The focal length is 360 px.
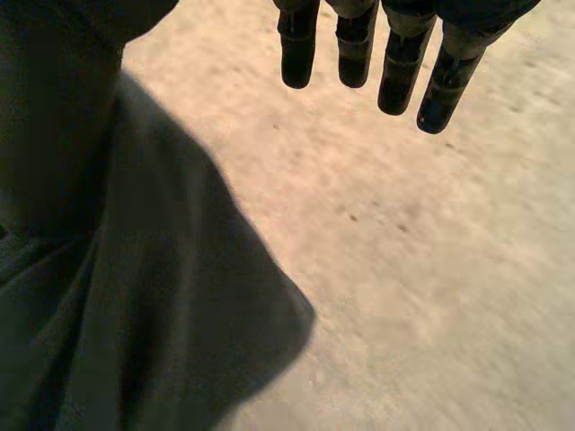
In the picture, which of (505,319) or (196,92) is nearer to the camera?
(505,319)

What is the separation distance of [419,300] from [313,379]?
7.67 inches

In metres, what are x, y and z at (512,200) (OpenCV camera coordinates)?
(0.330, -0.017, 0.508)

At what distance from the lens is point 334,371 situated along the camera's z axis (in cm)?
52.0

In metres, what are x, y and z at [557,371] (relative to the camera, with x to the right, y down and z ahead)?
(0.371, 0.216, 0.476)

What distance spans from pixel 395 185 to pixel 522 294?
0.760 ft

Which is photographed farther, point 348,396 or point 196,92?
point 196,92

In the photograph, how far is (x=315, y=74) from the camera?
572 mm

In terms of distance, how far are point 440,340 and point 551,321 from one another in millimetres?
150

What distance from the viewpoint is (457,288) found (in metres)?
0.506

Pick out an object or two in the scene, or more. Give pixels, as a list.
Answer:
- dark garment (162,315)

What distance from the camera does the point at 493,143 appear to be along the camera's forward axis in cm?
52.0

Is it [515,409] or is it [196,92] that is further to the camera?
[196,92]

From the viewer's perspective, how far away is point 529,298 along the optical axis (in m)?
0.491

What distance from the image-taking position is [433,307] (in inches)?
20.02

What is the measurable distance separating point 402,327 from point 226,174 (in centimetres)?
35.6

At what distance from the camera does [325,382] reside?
52.0cm

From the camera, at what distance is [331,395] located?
20.37 inches
